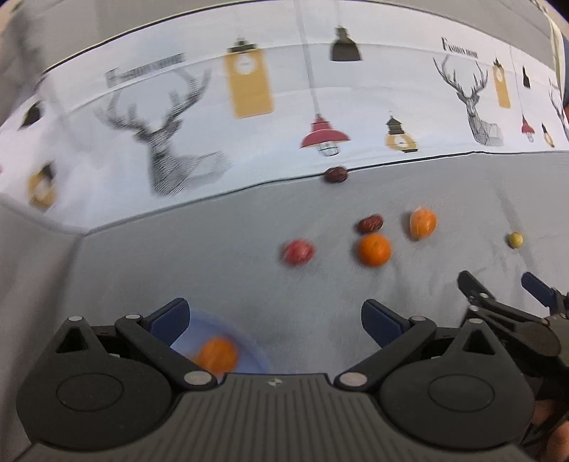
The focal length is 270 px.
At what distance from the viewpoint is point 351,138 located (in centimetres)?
39.3

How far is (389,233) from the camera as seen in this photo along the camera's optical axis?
31.0 cm

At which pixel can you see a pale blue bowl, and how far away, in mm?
(249,350), 223 mm

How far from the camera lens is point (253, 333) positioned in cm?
25.7

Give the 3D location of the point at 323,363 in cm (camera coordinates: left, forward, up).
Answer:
(-4.5, 23.5, -12.3)

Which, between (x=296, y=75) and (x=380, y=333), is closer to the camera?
(x=380, y=333)

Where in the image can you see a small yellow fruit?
[515, 240]

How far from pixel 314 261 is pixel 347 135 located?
0.23 meters

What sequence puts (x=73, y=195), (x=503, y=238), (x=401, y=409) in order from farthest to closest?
1. (x=73, y=195)
2. (x=503, y=238)
3. (x=401, y=409)

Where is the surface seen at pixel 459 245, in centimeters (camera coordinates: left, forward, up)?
(-24.4, 29.5, -1.1)

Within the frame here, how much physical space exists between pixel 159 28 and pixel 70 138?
231mm

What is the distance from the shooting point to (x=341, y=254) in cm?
30.0

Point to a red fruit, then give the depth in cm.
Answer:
(298, 252), 28.3 cm

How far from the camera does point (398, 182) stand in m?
0.35

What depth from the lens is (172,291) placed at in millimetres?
281

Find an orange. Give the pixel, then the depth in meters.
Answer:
(218, 356), 0.214 meters

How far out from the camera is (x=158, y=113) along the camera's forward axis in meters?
0.35

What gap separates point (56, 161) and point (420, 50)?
0.66 m

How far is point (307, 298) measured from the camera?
0.902 feet

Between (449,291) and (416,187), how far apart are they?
16.2 centimetres

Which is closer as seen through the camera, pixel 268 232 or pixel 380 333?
pixel 380 333
